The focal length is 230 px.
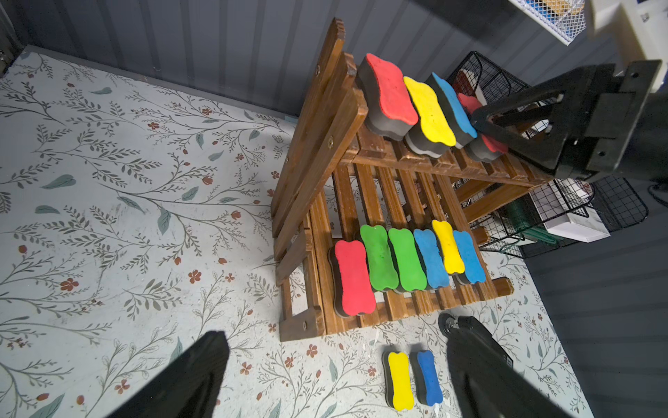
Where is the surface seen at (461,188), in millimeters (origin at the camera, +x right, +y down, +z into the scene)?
(217, -33, 397)

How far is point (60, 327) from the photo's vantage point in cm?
25.7

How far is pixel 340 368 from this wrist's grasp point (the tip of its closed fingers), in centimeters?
30.8

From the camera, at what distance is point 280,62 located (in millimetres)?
463

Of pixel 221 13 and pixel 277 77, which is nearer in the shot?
pixel 221 13

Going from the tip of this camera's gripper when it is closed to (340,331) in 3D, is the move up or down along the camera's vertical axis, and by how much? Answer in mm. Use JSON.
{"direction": "down", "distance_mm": 60}

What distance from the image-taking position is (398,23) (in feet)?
1.386

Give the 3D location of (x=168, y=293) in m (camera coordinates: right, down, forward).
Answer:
(-0.218, 0.104, 0.307)

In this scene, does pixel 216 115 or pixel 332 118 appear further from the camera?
pixel 216 115

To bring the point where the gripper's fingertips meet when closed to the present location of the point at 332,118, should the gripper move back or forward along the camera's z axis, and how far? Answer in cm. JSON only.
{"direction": "forward", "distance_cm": 8.9}

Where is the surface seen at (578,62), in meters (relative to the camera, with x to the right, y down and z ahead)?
(0.551, -0.311, 0.525)

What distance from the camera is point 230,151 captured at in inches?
17.14

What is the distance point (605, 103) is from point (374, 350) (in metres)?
0.379

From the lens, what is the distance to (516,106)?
199mm

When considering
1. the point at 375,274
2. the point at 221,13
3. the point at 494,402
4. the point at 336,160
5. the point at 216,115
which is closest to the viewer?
the point at 494,402

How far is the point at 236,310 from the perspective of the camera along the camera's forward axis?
33.0 cm

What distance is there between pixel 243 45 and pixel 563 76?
0.465m

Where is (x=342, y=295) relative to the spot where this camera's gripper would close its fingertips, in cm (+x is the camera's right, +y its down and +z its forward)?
(0.8, 2.5, 12.5)

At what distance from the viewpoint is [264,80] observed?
49.2cm

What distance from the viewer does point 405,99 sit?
0.183 meters

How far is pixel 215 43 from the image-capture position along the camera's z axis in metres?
0.424

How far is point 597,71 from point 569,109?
0.080 feet

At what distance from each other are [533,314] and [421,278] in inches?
21.18

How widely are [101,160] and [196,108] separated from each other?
17.1 cm

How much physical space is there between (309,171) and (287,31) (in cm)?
33.5

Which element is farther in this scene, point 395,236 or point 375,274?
point 395,236

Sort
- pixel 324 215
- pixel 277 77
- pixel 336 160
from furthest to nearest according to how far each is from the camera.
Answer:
pixel 277 77, pixel 324 215, pixel 336 160
